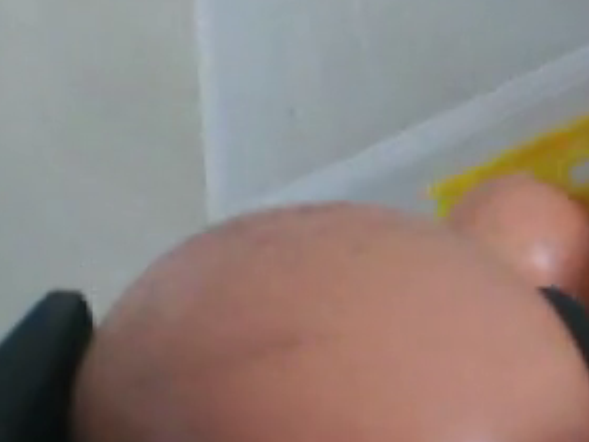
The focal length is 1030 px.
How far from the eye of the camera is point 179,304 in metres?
0.09

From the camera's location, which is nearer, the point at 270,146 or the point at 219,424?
the point at 219,424

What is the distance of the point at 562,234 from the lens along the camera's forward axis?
0.26 metres

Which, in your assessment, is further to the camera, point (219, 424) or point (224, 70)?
point (224, 70)

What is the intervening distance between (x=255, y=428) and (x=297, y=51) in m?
0.37

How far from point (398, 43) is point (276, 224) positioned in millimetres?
324

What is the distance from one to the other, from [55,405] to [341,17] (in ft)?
1.18

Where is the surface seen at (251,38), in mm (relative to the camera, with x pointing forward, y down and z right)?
(413, -73, -18)

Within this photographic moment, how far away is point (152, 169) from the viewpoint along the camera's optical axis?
0.46m

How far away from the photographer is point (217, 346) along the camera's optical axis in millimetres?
90

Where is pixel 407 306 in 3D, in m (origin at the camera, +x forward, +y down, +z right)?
(0.091, 0.007, 0.010)

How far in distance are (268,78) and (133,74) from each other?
4.54 inches

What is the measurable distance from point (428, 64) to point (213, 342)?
32.1 cm

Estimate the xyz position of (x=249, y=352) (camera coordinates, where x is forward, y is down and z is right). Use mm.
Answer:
(89, 11, -4)

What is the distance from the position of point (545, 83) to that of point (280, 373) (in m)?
0.25

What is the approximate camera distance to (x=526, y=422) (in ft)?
0.29

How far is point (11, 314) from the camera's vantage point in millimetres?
452

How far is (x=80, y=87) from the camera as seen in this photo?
0.52 meters

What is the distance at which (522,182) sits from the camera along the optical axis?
0.27 m

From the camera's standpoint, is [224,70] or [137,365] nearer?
[137,365]

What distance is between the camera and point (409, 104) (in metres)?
0.39
